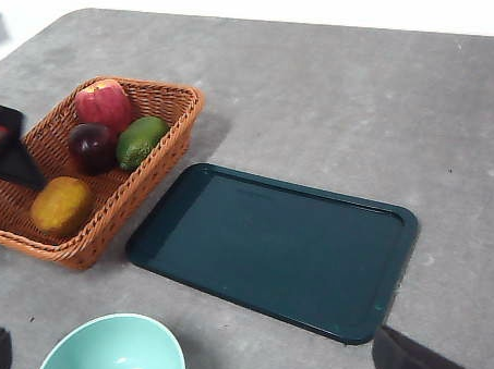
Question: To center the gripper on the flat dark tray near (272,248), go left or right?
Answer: Right

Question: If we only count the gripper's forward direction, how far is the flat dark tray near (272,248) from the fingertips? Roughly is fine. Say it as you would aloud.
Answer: Three hundred forty-three millimetres

